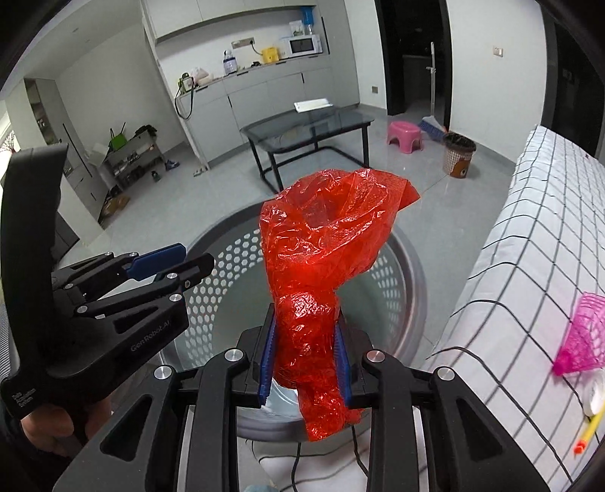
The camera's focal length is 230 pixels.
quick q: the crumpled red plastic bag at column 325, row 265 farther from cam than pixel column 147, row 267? No
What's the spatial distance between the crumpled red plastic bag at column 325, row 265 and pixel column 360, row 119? approx 139 centimetres
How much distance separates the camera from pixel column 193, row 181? 199 centimetres.
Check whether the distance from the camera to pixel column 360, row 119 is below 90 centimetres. No
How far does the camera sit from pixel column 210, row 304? 29 centimetres or so.
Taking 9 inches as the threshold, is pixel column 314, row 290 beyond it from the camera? No
